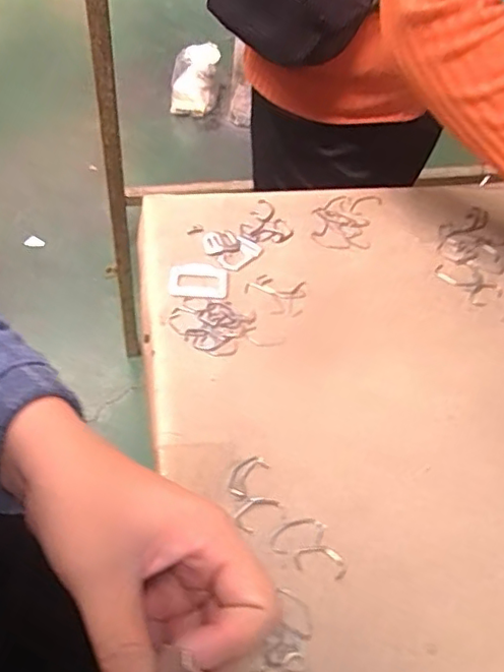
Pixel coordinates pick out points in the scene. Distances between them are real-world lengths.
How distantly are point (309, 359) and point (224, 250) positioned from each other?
0.451 feet

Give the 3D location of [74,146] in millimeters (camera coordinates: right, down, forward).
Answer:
(-565, -598, 1860)

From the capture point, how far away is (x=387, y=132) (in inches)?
27.69

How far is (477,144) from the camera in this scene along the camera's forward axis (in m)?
0.502

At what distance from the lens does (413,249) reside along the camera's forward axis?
1.956ft

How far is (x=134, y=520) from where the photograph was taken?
0.728ft

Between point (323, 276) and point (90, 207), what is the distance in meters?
1.259

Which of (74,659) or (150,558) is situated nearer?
(150,558)

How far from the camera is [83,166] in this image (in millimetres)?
1806

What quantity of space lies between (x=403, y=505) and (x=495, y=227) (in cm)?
32.8

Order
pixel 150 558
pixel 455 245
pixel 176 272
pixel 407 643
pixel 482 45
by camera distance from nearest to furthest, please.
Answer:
pixel 150 558
pixel 407 643
pixel 482 45
pixel 176 272
pixel 455 245

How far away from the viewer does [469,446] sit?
1.558 ft

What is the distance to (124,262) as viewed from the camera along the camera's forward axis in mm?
1171

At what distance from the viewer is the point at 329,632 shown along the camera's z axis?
0.382m

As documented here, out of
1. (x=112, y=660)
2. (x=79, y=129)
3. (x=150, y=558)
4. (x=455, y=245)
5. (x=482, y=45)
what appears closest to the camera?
(x=112, y=660)

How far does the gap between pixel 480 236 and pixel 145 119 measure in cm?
163.9

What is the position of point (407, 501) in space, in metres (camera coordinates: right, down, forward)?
(0.109, 0.118, 0.441)

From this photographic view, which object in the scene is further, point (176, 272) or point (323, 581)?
point (176, 272)

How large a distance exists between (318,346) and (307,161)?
311 millimetres

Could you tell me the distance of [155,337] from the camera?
0.501m

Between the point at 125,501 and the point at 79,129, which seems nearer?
the point at 125,501

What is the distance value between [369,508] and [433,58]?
0.333 metres

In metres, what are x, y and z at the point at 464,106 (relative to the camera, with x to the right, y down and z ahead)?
(0.160, -0.175, 0.478)
